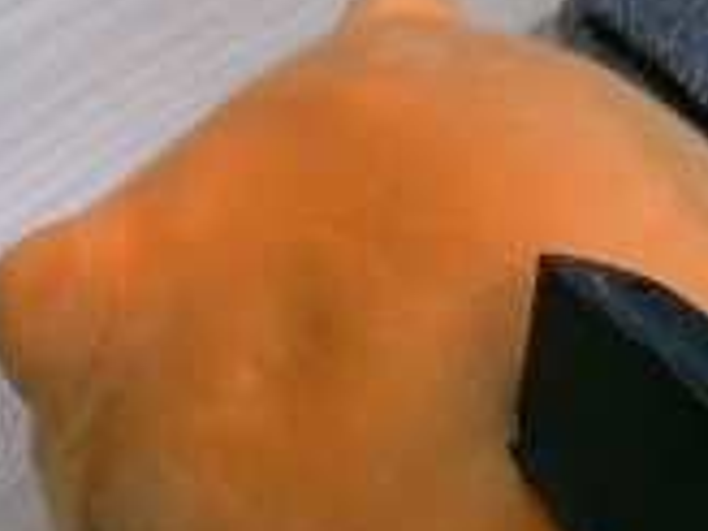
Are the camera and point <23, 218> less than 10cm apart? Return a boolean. False
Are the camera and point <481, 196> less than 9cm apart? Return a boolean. False
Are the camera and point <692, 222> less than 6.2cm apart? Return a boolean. False
